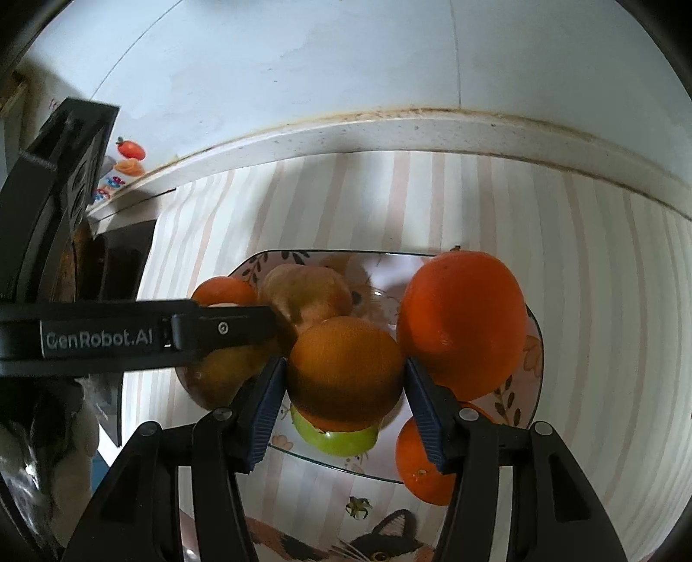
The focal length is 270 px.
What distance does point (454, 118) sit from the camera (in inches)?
7.15

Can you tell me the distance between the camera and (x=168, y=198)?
355 millimetres

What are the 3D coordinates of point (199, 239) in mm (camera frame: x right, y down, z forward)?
(-181, -67, 294)

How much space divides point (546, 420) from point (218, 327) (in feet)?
0.732

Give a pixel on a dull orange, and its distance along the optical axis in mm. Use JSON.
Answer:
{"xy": [344, 372], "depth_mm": 95}

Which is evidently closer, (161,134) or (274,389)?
(274,389)

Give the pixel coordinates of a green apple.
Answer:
[335,437]

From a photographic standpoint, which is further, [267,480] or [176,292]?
[176,292]

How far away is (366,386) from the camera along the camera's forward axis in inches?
3.72

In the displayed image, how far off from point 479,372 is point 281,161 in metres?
0.291

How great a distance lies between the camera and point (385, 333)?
0.109m

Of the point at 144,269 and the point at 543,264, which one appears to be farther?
the point at 144,269

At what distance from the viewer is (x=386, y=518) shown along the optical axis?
0.157 metres

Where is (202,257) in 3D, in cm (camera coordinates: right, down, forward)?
(-17.0, -4.3, 28.5)

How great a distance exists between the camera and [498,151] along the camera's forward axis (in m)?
0.198

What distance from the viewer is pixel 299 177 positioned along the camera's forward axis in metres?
0.266

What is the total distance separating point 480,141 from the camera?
195 millimetres

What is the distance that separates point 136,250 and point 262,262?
317 millimetres

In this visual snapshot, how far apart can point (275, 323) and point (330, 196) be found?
157 mm
